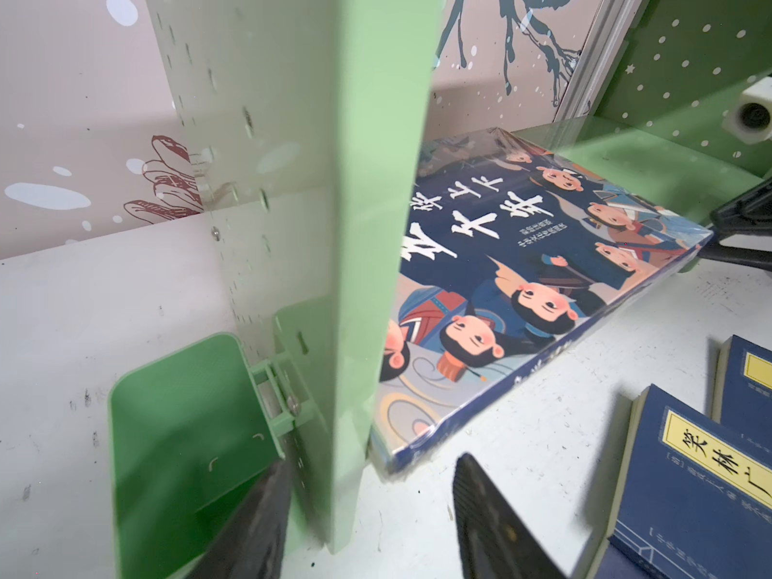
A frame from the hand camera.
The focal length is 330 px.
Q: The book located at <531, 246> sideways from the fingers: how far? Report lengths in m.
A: Right: 0.088 metres
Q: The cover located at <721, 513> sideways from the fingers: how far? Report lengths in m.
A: Right: 0.227 metres
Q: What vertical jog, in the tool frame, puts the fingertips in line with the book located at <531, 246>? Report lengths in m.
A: Up: 0.026 metres
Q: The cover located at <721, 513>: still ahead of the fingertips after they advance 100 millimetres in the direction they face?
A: Nope
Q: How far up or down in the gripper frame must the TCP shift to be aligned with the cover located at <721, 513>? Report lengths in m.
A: Down: 0.131 metres
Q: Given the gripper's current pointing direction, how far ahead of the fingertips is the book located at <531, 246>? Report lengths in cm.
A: 10.2 centimetres
